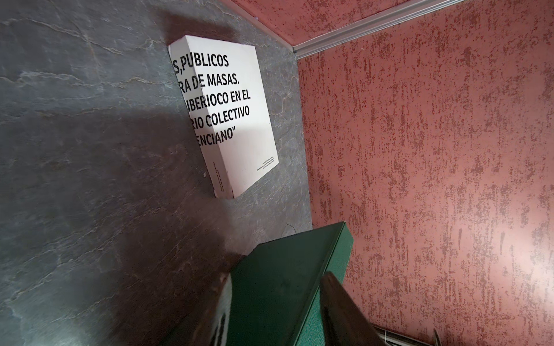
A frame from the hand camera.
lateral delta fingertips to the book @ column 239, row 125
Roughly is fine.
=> 0.06 metres left
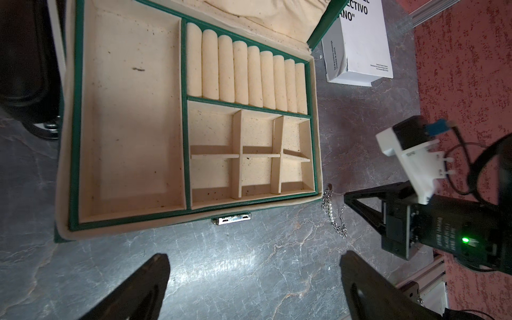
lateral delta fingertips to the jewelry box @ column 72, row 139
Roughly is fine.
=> 0.11 metres left
